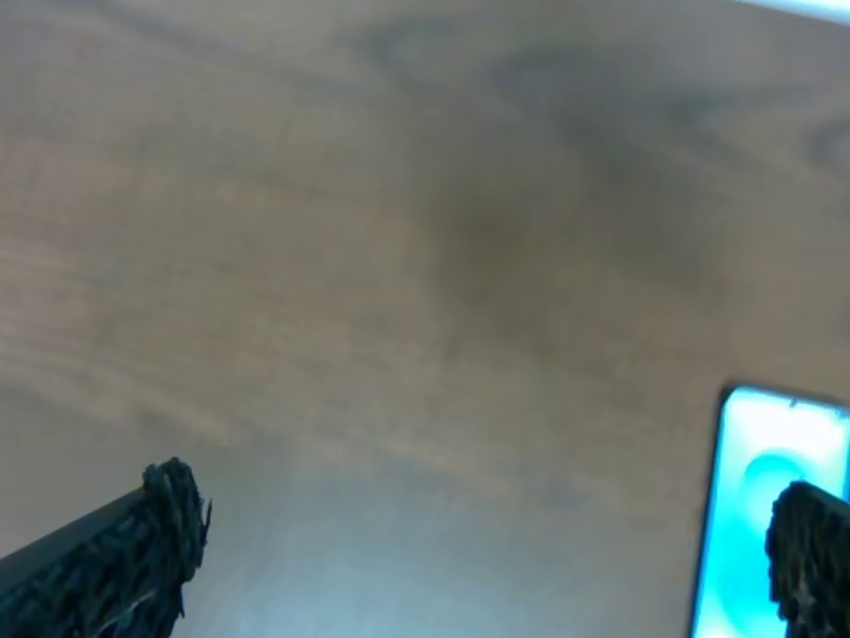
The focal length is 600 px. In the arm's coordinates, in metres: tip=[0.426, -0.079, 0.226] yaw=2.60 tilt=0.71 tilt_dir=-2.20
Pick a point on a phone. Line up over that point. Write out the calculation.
Phone: at (786, 437)
Going straight down, the gripper lands at: (448, 478)
Offset right in the picture ≈ 0.186 m
Offset up in the picture ≈ 0.023 m
Picture right, in the arm's axes = (cos(yaw), sin(yaw)) = (cos(2.60), sin(2.60)) = (-0.857, 0.516)
Picture up, in the arm's axes = (-sin(yaw), cos(yaw)) = (-0.516, -0.857)
Move = offset right · picture right + offset up · picture up = 0.186 · (-0.857, 0.516) + 0.023 · (-0.516, -0.857) = (-0.171, 0.076) m
Target = tip + move = (0.426, -0.079) + (-0.171, 0.076) = (0.255, -0.003) m
Length of the move = √((-0.171)² + 0.076²) = 0.187 m
Lined up to begin with (within 0.02 m)? 0.187 ≥ 0.02, so no
